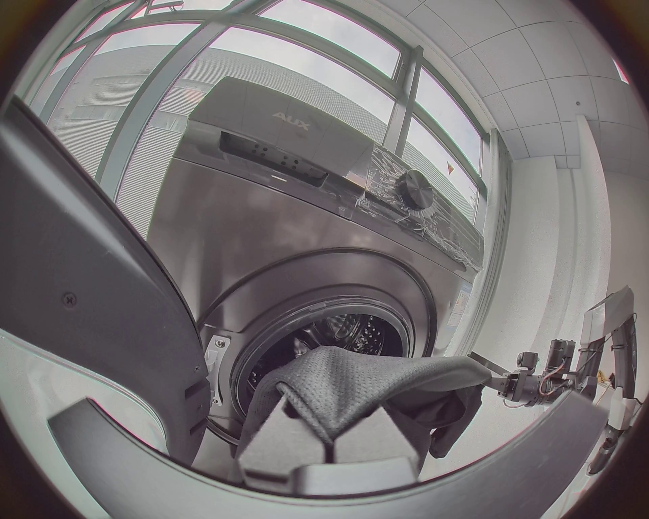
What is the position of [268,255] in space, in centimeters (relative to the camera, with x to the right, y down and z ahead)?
(-6.0, -0.4, 18.4)

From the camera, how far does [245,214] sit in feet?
0.551

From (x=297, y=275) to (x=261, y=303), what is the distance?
56mm

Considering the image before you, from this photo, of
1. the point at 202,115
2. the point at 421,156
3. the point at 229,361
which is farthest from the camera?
the point at 421,156

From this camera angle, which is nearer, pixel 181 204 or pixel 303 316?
pixel 181 204

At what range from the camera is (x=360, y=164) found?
19.3 centimetres

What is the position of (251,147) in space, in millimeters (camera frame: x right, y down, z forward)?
(-74, -114, 153)

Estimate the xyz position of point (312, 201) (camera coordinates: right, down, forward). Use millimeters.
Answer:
(-13, -63, 186)

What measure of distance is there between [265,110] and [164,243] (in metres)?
0.178

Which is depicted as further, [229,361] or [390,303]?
[390,303]

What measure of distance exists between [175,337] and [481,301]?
224.6 centimetres

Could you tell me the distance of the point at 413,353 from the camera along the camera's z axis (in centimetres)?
31.5

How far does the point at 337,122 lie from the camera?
0.183 meters

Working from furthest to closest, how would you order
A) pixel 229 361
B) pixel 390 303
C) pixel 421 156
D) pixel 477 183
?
1. pixel 477 183
2. pixel 421 156
3. pixel 390 303
4. pixel 229 361

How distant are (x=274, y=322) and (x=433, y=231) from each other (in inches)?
10.41

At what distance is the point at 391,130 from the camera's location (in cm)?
102.8

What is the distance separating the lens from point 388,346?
0.331 meters

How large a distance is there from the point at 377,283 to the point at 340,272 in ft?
0.212

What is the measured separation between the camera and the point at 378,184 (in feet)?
0.665

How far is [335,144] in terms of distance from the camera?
0.181 metres

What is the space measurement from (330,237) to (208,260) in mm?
136

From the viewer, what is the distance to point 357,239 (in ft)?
0.702

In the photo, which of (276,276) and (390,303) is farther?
(390,303)
